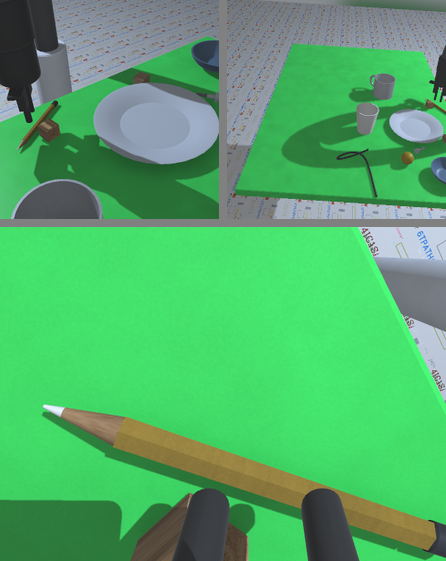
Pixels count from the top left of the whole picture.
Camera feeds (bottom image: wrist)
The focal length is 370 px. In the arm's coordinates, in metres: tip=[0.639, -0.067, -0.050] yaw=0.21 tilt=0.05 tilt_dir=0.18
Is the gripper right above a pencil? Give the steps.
Pencil: pixel (262, 479)
Where the gripper would land: (261, 449)
Offset right in the image ~ 0.000 m
Offset up in the image ~ -0.004 m
Image right, in the arm's axes = (cos(yaw), sin(yaw)) = (cos(0.21), sin(0.21)) = (0.978, 0.208)
Image up, in the arm's axes = (-sin(yaw), cos(yaw)) = (-0.208, 0.978)
Move = offset right * image right + offset up * image up = 0.000 * (0.978, 0.208) + (-0.004) * (-0.208, 0.978) = (0.001, -0.004) m
Target = tip + move = (0.639, -0.067) + (0.001, -0.004) = (0.640, -0.071) m
Length of the move = sqrt(0.001**2 + (-0.004)**2) = 0.004 m
Lined up (within 0.02 m)? 0.004 < 0.02, so yes
